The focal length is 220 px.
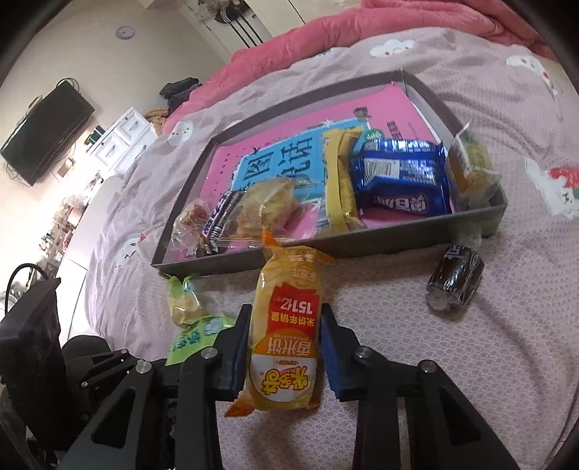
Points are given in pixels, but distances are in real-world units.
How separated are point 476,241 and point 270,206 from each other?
0.453 ft

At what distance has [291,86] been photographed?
0.328m

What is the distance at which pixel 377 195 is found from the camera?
0.430 feet

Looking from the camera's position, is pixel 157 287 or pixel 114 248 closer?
pixel 157 287

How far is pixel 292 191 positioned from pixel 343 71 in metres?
0.285

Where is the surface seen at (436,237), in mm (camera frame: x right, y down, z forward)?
(85, -9, 105)

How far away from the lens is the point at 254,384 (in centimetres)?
8.6

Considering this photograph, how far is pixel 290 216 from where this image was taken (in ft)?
0.576

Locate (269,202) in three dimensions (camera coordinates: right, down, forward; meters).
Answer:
(-0.013, -0.036, 0.158)

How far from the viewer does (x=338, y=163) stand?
0.138 m

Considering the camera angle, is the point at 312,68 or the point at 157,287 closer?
the point at 157,287

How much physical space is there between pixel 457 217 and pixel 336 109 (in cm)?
21.8

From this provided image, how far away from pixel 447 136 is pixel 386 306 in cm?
15.0

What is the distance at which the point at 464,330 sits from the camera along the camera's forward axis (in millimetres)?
84

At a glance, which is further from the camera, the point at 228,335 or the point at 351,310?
the point at 351,310

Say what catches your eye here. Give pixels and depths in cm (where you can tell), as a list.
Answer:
- blue cookie packet [402,177]: 11.6 cm
- grey tray [362,242]: 12.0 cm
- wall screen [47,134]
- long yellow packet [338,188]: 13.2 cm
- dark cylindrical roll [454,282]: 8.5 cm
- yellow rice-cracker pack [286,333]: 9.5 cm

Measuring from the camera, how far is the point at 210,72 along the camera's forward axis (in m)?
2.088

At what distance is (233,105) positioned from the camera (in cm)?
39.1
